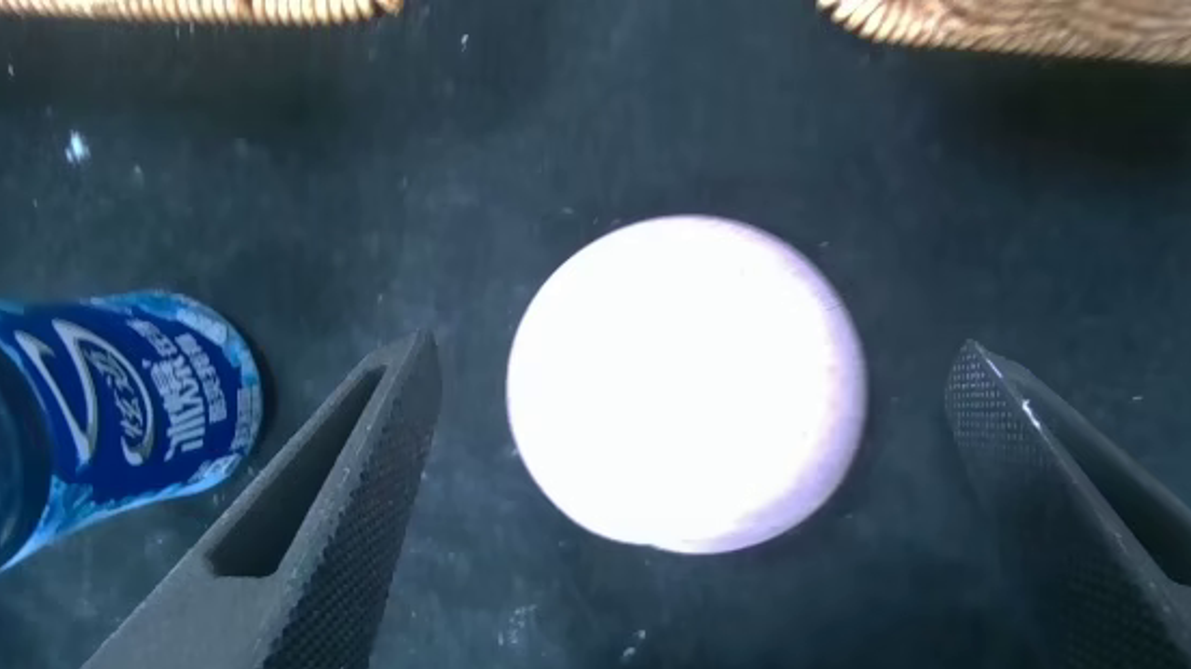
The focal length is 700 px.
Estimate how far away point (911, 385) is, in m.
0.160
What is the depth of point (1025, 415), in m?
0.102
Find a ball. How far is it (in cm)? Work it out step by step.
Location: (685, 370)
Endpoints: (508, 384), (866, 384)
Size in pixels = 866 - 508 = 358 px
Physical size ≈ 6.4 cm
Depth = focal length * physical size / size in pixels = 700 * 6.4 / 358 = 12.5 cm
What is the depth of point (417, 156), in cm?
16.0
